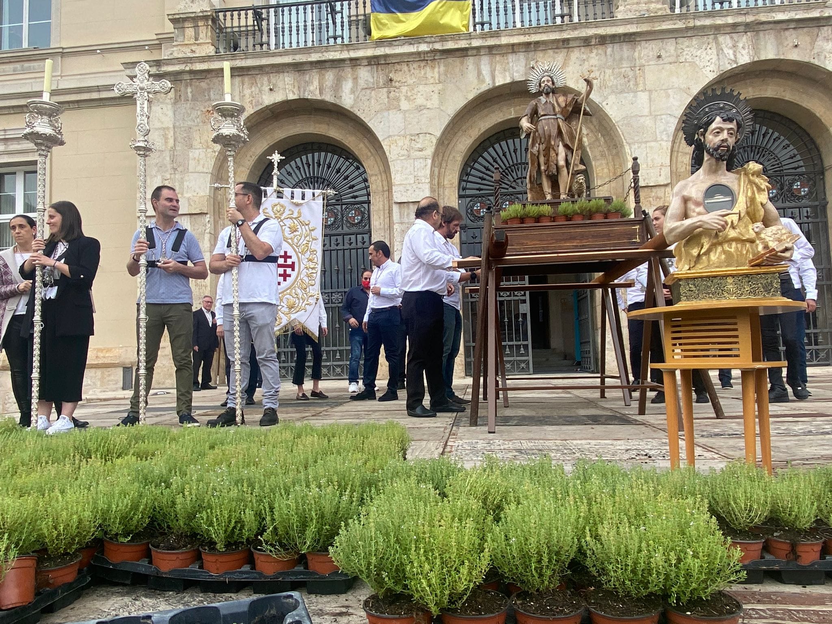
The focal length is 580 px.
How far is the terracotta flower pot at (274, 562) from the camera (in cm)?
172.6
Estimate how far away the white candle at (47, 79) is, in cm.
489.5
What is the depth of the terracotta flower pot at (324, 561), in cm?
170.0
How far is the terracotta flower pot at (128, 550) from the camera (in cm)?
185.0
